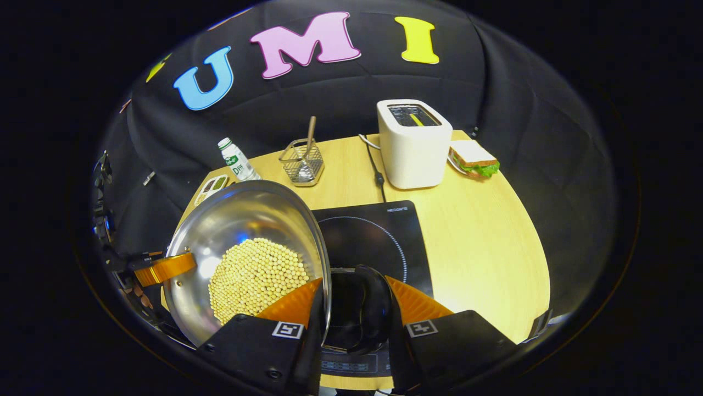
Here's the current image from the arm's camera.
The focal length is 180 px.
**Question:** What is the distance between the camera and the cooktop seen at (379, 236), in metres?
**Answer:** Roughly 0.276 meters.

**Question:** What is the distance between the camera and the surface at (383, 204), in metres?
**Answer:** Roughly 0.318 meters.

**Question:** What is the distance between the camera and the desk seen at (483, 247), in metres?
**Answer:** Roughly 0.260 meters.

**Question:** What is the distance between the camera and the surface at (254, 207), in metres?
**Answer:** Roughly 0.200 meters.

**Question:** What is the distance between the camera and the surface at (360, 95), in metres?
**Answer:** Roughly 0.572 meters.

